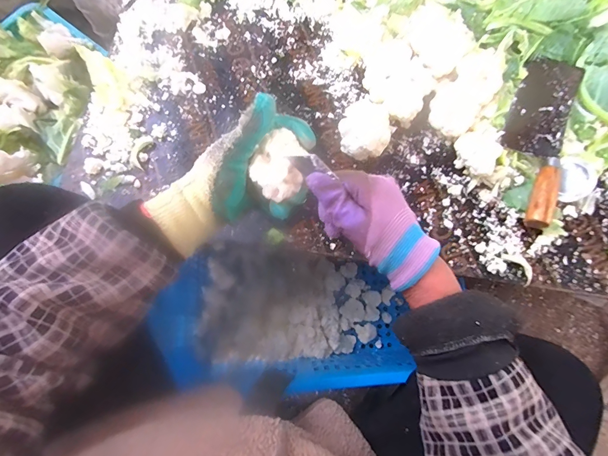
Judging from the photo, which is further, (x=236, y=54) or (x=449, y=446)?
(x=236, y=54)

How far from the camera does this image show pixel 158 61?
0.56 m

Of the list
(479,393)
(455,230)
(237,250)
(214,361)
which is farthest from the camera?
(237,250)

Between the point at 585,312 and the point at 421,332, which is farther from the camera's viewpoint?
the point at 585,312

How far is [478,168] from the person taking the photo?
493 millimetres

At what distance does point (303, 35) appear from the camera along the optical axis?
1.914ft

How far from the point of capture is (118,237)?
0.961ft

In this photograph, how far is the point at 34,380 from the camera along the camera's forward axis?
0.26 meters

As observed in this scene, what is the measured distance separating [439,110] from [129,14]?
1.773 ft

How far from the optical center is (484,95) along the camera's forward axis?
0.53 metres

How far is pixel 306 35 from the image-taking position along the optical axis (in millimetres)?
582

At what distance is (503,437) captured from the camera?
26.0 centimetres

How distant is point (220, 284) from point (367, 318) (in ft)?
1.17

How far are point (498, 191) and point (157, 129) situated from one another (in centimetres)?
52.9

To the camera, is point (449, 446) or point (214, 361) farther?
point (214, 361)

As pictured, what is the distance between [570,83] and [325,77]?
0.38 meters

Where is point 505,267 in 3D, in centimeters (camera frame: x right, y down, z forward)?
(28.3, 5.6, 48.2)

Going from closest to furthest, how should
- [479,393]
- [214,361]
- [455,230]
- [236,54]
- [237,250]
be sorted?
[479,393] → [455,230] → [236,54] → [214,361] → [237,250]

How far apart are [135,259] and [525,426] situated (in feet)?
1.14

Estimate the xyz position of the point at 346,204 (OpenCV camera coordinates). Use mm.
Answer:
(39, -21, 310)

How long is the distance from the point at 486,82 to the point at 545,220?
8.90 inches

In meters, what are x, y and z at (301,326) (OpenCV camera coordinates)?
(-0.006, 0.212, 0.739)

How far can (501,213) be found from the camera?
51.0cm
